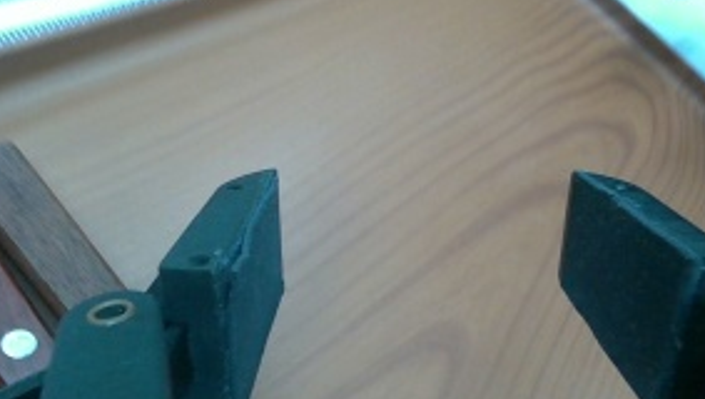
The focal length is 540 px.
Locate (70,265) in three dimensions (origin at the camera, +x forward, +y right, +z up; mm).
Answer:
(123, -63, -15)

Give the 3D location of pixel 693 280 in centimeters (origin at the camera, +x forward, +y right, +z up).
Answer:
(6.9, 4.5, -1.1)

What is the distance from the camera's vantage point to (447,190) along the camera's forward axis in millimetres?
200

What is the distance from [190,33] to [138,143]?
51 mm

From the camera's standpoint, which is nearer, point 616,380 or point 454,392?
point 454,392

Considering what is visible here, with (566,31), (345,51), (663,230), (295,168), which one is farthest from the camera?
(566,31)

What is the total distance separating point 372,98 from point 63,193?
113mm

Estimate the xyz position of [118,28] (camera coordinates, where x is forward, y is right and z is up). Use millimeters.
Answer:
(170, -73, 53)

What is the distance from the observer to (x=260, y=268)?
0.09 m

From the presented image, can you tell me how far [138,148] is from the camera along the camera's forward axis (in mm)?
159

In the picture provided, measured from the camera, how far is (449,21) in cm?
26.2

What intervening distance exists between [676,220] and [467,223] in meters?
0.12

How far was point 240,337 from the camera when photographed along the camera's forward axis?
0.08 metres

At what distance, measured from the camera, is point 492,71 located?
25.4cm

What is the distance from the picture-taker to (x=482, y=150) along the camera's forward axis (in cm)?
22.0

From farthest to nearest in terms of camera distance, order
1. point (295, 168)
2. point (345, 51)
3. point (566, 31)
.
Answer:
point (566, 31)
point (345, 51)
point (295, 168)

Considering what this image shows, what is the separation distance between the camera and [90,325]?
0.217 feet

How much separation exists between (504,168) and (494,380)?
90 millimetres

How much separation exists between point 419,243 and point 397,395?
5.2 centimetres

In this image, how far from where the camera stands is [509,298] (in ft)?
0.60

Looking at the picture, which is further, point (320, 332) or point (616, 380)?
point (616, 380)

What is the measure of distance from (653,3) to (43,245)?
42.1cm
